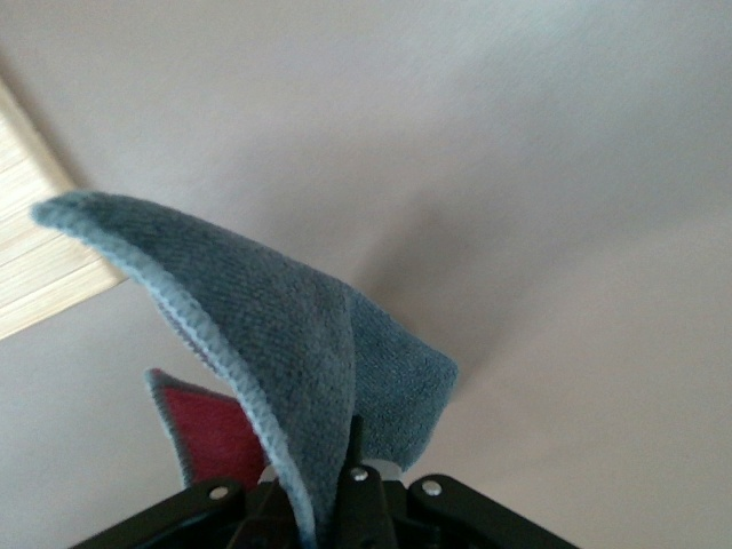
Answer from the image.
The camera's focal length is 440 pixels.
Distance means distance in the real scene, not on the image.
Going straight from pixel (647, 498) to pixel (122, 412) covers 401mm.
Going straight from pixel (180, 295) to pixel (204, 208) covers 202mm.
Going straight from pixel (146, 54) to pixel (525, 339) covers 280mm.
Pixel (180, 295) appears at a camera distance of 85mm.
